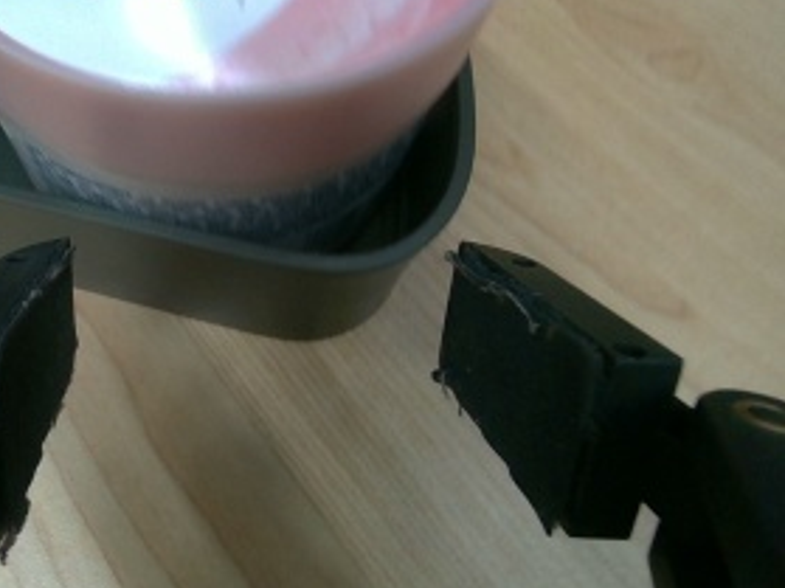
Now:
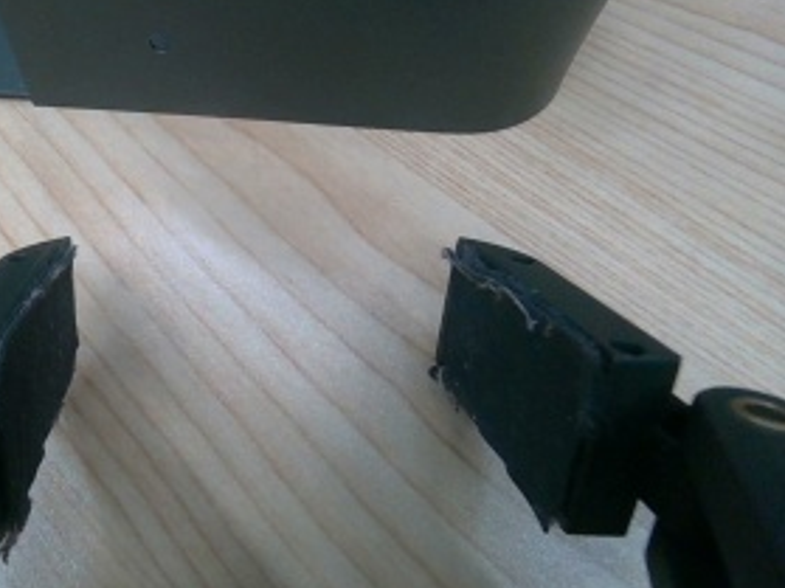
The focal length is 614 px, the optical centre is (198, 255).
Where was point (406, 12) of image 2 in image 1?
[196, 269]
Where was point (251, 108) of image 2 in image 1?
[83, 286]
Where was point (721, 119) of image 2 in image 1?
hidden
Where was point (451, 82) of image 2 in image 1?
[255, 312]
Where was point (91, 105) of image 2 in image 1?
out of view
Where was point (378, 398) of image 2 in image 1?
out of view
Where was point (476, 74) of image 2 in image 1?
[277, 312]
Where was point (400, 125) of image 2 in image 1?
[220, 323]
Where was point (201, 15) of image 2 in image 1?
[12, 230]
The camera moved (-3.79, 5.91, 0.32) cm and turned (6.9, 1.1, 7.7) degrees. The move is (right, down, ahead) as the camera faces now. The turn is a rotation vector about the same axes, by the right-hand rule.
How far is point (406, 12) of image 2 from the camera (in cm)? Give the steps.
Same point in image 1: (196, 269)
Lens distortion: small
Corrected for the turn = (196, 269) rotated by (-6.9, -1.1, -7.7) degrees = (191, 344)
Parallax in y = 344 - 12 = 332 px
Pixels from centre = 344 - 255 = 89 px
Depth = (focal length * move down - pixels from centre * move ahead) / parallax = (614 * 5.91 - 89 * 0.32) / 332 = (3628.74 - 28.48) / 332 = 3600.26 / 332 = 10.8 cm
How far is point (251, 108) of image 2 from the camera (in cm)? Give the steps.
Same point in image 1: (83, 286)
Lens distortion: small
Corrected for the turn = (83, 286) rotated by (-6.9, -1.1, -7.7) degrees = (79, 377)
Parallax in y = 377 - 108 = 269 px
Pixels from centre = 377 - 255 = 122 px
Depth = (focal length * move down - pixels from centre * move ahead) / parallax = (614 * 5.91 - 122 * 0.32) / 269 = (3628.74 - 39.04) / 269 = 3589.7 / 269 = 13.3 cm
